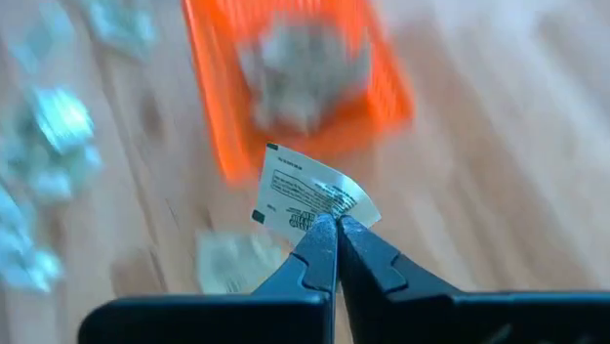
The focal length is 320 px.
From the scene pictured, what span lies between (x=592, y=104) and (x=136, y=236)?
1.093 feet

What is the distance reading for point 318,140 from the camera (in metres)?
0.229

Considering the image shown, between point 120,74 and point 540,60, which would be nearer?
point 540,60

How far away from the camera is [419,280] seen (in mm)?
62

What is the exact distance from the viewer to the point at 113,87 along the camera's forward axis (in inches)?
10.95

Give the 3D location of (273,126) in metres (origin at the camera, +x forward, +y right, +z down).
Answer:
(0.234, -0.023, -0.033)

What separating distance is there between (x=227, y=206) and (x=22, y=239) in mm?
173

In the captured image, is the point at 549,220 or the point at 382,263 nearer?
the point at 382,263

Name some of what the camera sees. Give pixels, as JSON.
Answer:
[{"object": "single sweetener packet", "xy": [309, 196]}]

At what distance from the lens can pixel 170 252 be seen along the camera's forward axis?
0.234m

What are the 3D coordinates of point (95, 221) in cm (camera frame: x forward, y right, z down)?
(25.2, -16.6, 3.9)

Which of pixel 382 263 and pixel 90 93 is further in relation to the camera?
pixel 90 93

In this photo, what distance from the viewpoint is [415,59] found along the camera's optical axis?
0.234 meters

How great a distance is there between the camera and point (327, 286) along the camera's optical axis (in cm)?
6.1

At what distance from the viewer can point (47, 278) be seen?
0.802 feet

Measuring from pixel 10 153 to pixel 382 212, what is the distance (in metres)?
0.319

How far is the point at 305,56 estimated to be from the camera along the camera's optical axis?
23.0cm

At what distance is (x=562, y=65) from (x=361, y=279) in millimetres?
235
